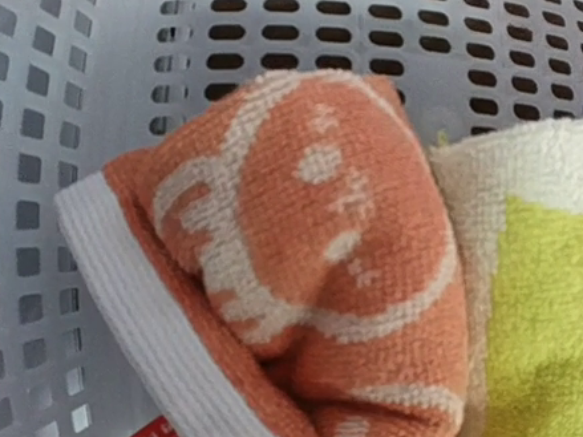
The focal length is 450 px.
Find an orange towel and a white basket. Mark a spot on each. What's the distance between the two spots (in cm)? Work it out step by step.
Orange towel: pixel (268, 258), depth ~ 7.1 cm
White basket: pixel (105, 28), depth ~ 10.3 cm
Gap in the image plane ~ 8.6 cm
Depth gap = 10.3 - 7.1 = 3.2 cm
Distance = sqrt(gap in the image plane**2 + depth gap**2) = sqrt(8.6**2 + 3.2**2) = 9.2 cm
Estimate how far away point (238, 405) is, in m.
0.068
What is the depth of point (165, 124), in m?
0.121
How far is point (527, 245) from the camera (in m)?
0.078
